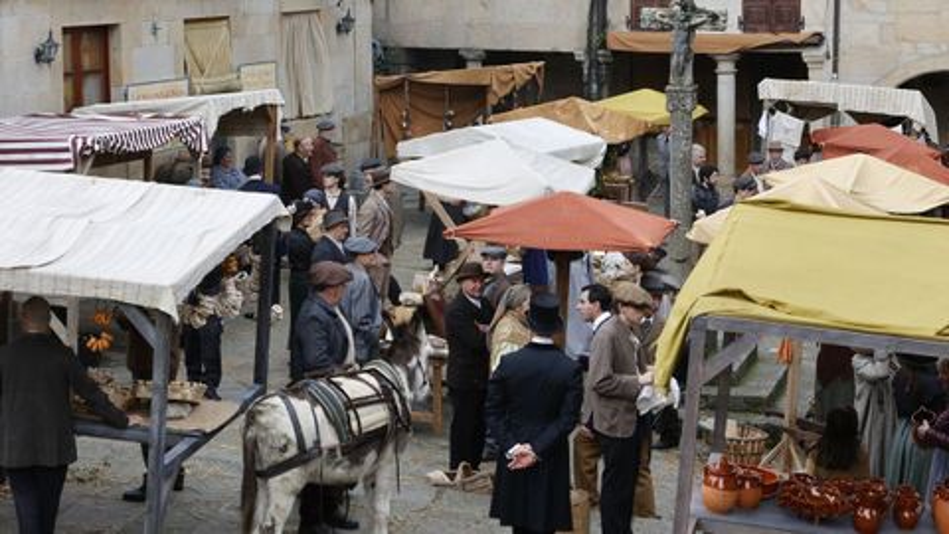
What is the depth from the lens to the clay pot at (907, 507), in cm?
979.7
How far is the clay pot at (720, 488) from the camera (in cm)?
985.9
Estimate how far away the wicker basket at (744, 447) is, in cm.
1378.1
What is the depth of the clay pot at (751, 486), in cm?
993.0
